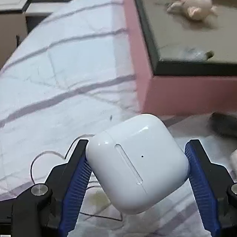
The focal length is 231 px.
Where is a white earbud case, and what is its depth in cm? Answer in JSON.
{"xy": [138, 165], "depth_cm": 9.6}
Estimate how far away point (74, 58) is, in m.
0.223
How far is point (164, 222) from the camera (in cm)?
13.2
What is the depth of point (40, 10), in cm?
83.9
